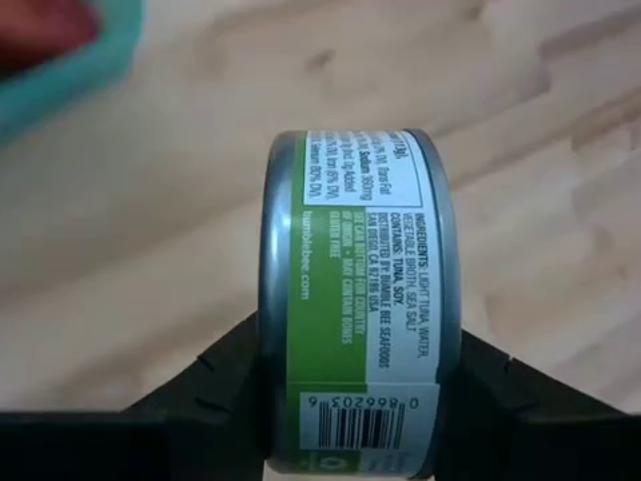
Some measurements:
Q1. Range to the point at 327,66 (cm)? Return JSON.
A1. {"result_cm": 31.8}

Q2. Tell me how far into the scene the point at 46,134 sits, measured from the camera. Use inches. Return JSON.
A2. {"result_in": 9.9}

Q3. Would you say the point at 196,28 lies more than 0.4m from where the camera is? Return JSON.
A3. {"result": false}

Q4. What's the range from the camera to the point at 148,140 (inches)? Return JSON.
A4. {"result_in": 10.8}

